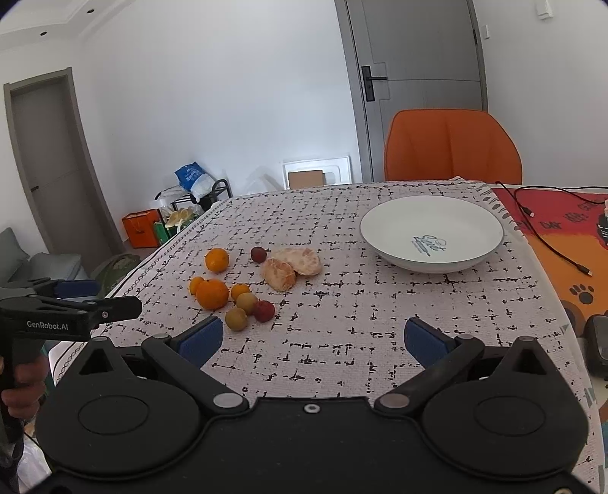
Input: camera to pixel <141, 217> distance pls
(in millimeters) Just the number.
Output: 2217
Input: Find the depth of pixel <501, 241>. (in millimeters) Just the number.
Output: 296
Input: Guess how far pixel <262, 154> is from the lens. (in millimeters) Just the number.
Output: 1917
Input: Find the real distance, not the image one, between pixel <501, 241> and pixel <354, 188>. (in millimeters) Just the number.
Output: 393
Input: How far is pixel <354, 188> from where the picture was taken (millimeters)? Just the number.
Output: 640
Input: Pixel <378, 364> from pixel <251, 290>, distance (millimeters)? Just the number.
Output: 200
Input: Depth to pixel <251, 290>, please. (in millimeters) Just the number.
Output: 371
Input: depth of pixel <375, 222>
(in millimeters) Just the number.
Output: 419
